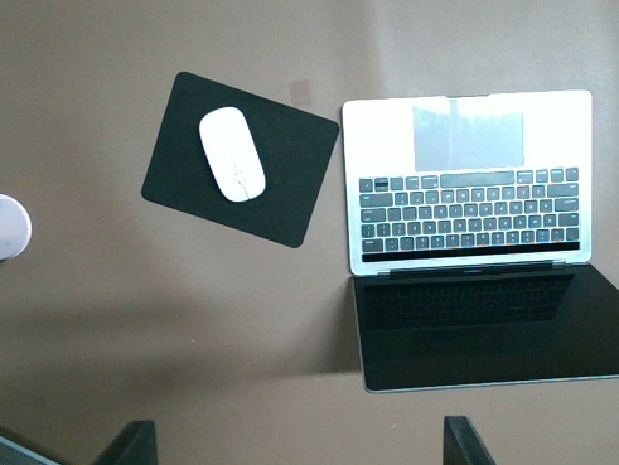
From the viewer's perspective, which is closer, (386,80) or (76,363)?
(386,80)

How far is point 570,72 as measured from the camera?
0.58 meters

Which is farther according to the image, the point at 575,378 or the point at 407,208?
the point at 407,208

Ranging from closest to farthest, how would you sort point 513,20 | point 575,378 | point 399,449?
point 575,378 < point 513,20 < point 399,449

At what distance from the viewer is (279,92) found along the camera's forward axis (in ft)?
1.96

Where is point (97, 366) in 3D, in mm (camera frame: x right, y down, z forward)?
(-270, 171, 629)

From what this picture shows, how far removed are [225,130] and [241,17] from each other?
13.9 cm

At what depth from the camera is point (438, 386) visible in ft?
1.37

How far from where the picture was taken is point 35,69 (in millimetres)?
604

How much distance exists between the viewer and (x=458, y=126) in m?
0.59

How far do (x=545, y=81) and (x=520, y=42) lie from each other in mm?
56

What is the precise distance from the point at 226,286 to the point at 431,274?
258 mm

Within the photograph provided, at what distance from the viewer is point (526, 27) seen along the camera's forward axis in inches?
22.86

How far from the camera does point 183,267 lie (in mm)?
616

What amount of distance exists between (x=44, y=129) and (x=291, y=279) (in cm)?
35.2

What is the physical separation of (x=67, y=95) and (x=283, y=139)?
26.6 centimetres

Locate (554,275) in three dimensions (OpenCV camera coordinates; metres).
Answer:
(0.299, 0.053, 0.580)

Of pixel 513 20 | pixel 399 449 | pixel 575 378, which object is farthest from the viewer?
pixel 399 449

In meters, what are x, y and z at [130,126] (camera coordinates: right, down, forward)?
(-0.217, -0.128, 0.605)

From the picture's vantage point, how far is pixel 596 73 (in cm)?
58.1

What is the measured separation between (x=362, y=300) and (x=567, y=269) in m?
0.27

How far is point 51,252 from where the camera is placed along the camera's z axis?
0.62 metres
